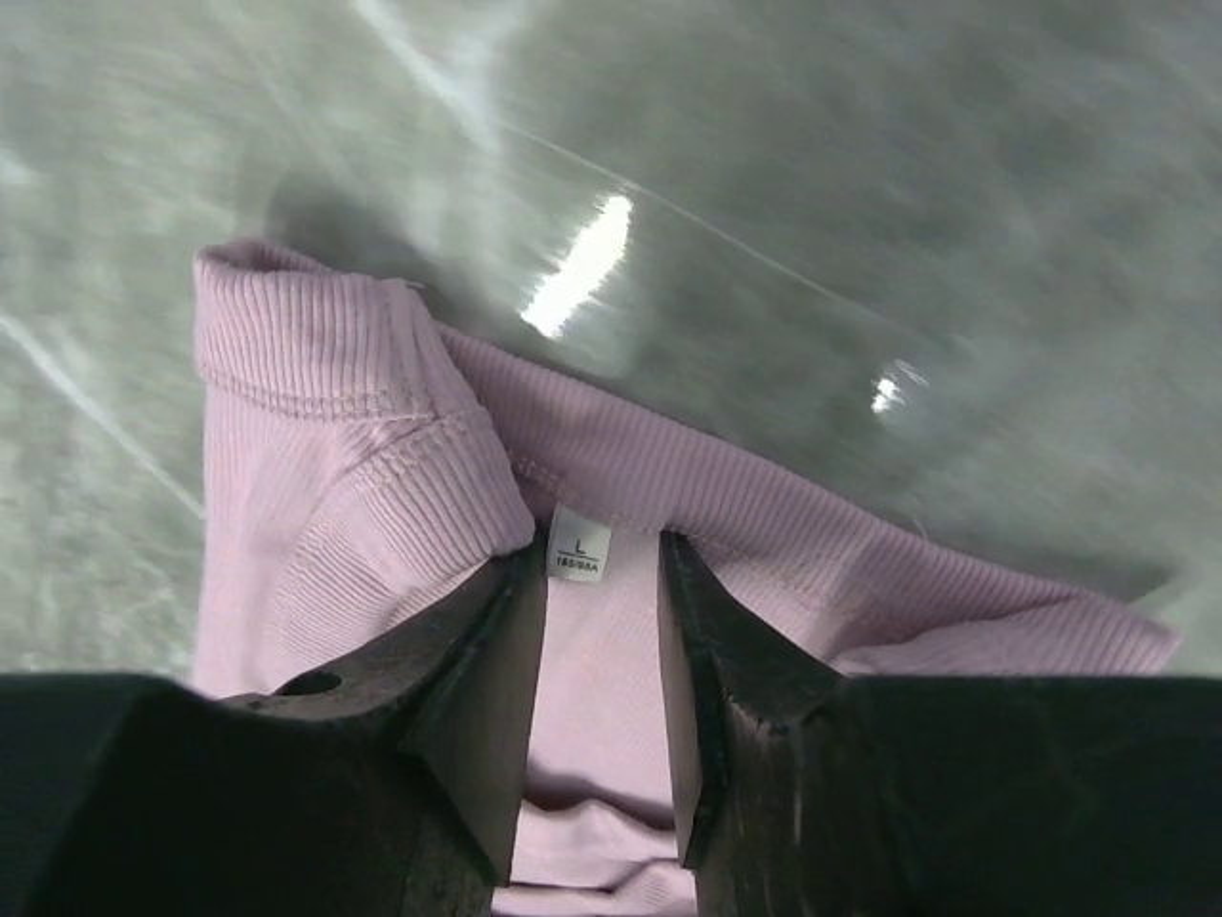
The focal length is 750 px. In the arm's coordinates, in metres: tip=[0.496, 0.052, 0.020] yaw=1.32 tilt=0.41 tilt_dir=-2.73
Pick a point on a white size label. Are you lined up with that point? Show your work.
White size label: pixel (579, 543)
Where the gripper would land: (602, 542)
Error right in the image ≈ -0.005 m
Error up in the image ≈ -0.001 m
Image right, in the arm's axes = (cos(yaw), sin(yaw)) = (cos(1.32), sin(1.32)) = (0.248, 0.969)
Image up, in the arm's axes = (-sin(yaw), cos(yaw)) = (-0.969, 0.248)
Move = error right * image right + error up * image up = -0.005 * (0.248, 0.969) + (-0.001) * (-0.969, 0.248) = (0.000, -0.005) m
New position = tip + move = (0.496, 0.052) + (0.000, -0.005) = (0.496, 0.047) m
Length of the move = sqrt(0.000^2 + (-0.005)^2) = 0.005 m
Lined up (within 0.02 m)? 0.005 < 0.02, so yes
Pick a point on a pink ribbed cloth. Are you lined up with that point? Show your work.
Pink ribbed cloth: pixel (384, 449)
Where the gripper would land: (602, 542)
Error right in the image ≈ -0.035 m
Error up in the image ≈ 0.025 m
Image right, in the arm's axes = (cos(yaw), sin(yaw)) = (cos(1.32), sin(1.32)) = (0.248, 0.969)
Image up, in the arm's axes = (-sin(yaw), cos(yaw)) = (-0.969, 0.248)
Move = error right * image right + error up * image up = -0.035 * (0.248, 0.969) + 0.025 * (-0.969, 0.248) = (-0.033, -0.028) m
New position = tip + move = (0.496, 0.052) + (-0.033, -0.028) = (0.463, 0.024) m
Length of the move = sqrt((-0.033)^2 + (-0.028)^2) = 0.043 m
Lined up (within 0.02 m)? 0.043 >= 0.02, so no
